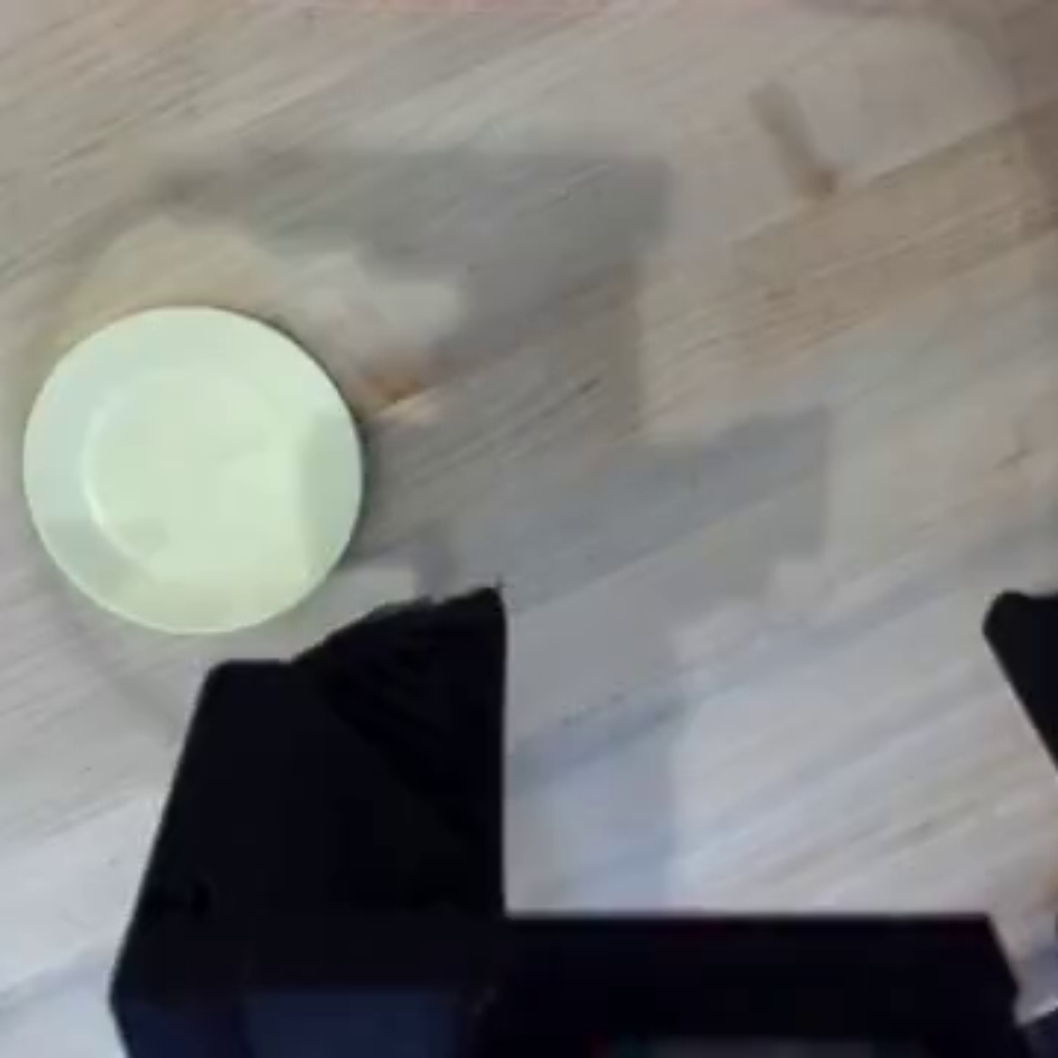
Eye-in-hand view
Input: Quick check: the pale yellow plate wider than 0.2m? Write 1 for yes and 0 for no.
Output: 0
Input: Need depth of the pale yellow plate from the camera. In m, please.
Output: 0.377m
